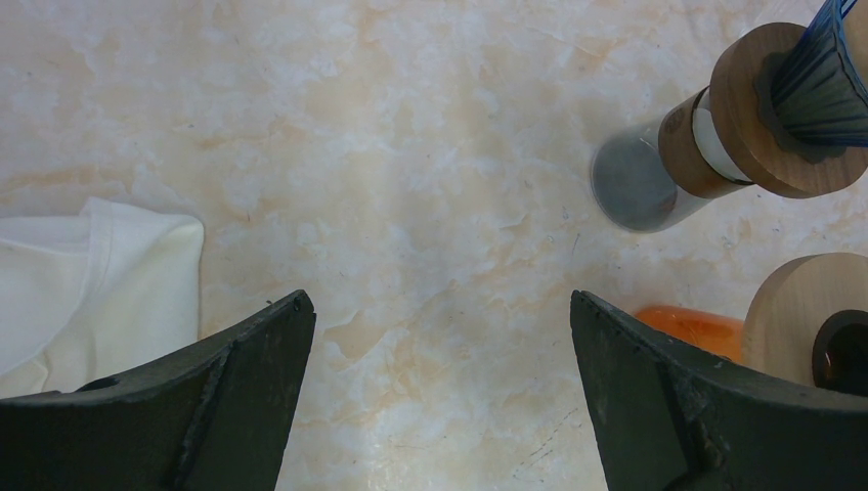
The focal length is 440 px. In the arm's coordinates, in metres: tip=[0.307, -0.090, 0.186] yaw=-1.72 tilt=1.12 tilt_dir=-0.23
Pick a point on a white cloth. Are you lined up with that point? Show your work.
White cloth: at (92, 276)
Going straight down, the gripper lands at: (398, 329)
Gap right in the image ~ -0.162 m
Gap up in the image ~ 0.020 m
Image right, in the arm's axes = (cos(yaw), sin(yaw)) = (cos(-1.72), sin(-1.72)) = (-0.149, -0.989)
Image up, in the arm's axes = (-sin(yaw), cos(yaw)) = (0.989, -0.149)
Move = gap right * image right + gap up * image up = -0.162 * (-0.149, -0.989) + 0.020 * (0.989, -0.149) = (0.044, 0.157) m
Goal = tip + move = (0.307, -0.090) + (0.044, 0.157) = (0.351, 0.067) m
Length of the move = sqrt(0.044**2 + 0.157**2) = 0.163 m
Lined up (within 0.02 m)? 0.163 >= 0.02, so no
